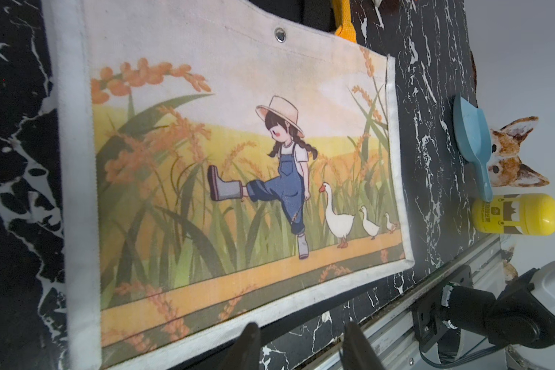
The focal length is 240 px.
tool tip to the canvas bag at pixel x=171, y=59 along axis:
126mm
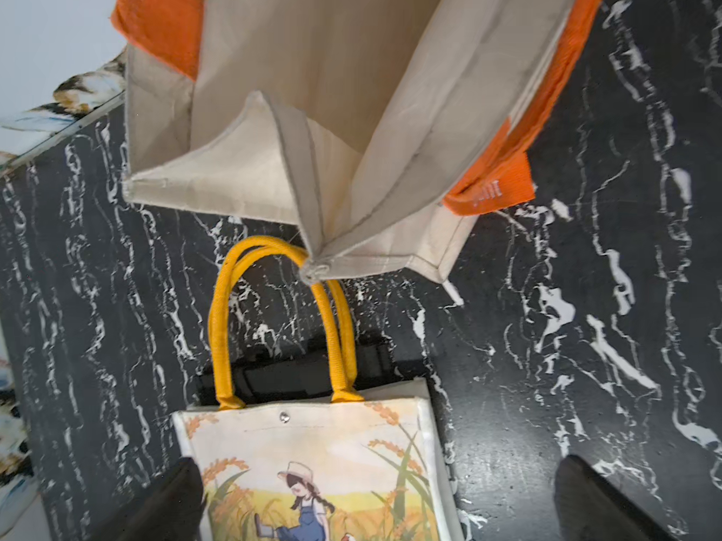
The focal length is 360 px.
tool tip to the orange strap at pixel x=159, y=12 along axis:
135mm
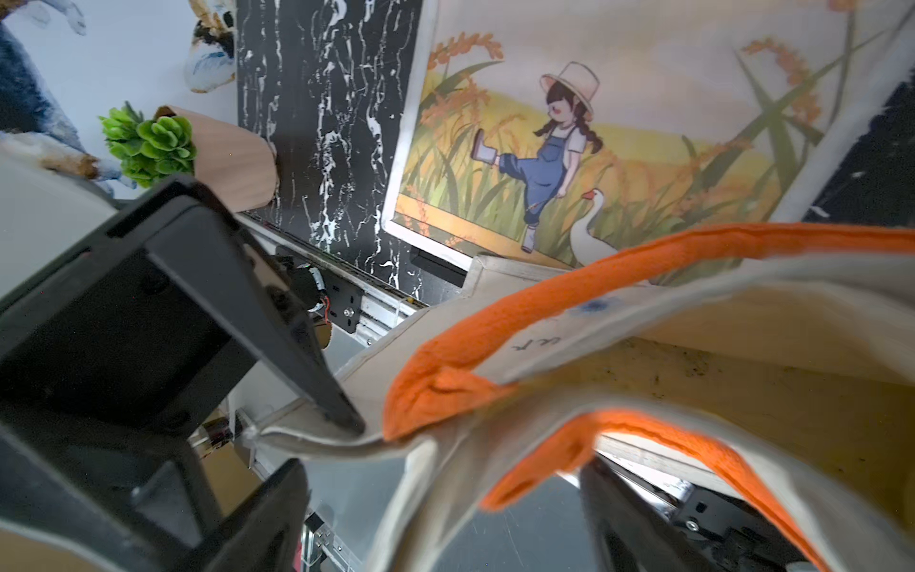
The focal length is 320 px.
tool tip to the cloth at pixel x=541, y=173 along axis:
230mm
